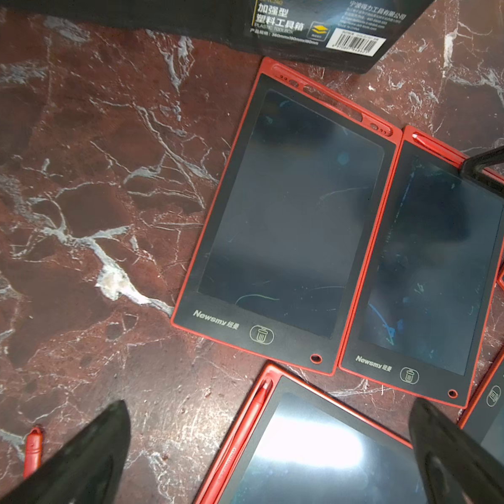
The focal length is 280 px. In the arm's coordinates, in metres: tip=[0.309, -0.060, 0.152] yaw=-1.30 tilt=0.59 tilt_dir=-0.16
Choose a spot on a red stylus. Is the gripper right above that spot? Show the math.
Red stylus: pixel (35, 439)
Spot straight below the gripper: (224, 330)
Gap right in the picture ≈ -0.127 m
Gap up in the picture ≈ -0.063 m
Picture right, in the arm's axes = (cos(yaw), sin(yaw)) = (cos(-1.30), sin(-1.30)) = (0.267, -0.964)
Picture up, in the arm's axes = (-sin(yaw), cos(yaw)) = (0.964, 0.267)
Move = gap right · picture right + gap up · picture up = -0.127 · (0.267, -0.964) + (-0.063) · (0.964, 0.267) = (-0.095, 0.106) m
Goal = tip + move = (0.309, -0.060) + (-0.095, 0.106) = (0.214, 0.046) m
Length of the move = √((-0.095)² + 0.106²) = 0.142 m
Lined up (within 0.02 m)? 0.142 ≥ 0.02, so no
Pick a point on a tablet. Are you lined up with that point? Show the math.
Tablet: pixel (268, 292)
Spot straight below the gripper: (224, 330)
Gap right in the picture ≈ 0.037 m
Gap up in the picture ≈ 0.027 m
Picture right, in the arm's axes = (cos(yaw), sin(yaw)) = (cos(-1.30), sin(-1.30)) = (0.267, -0.964)
Picture up, in the arm's axes = (-sin(yaw), cos(yaw)) = (0.964, 0.267)
Move = gap right · picture right + gap up · picture up = 0.037 · (0.267, -0.964) + 0.027 · (0.964, 0.267) = (0.036, -0.028) m
Goal = tip + move = (0.309, -0.060) + (0.036, -0.028) = (0.345, -0.088) m
Length of the move = √(0.036² + (-0.028)²) = 0.046 m
Lined up (within 0.02 m)? 0.046 ≥ 0.02, so no
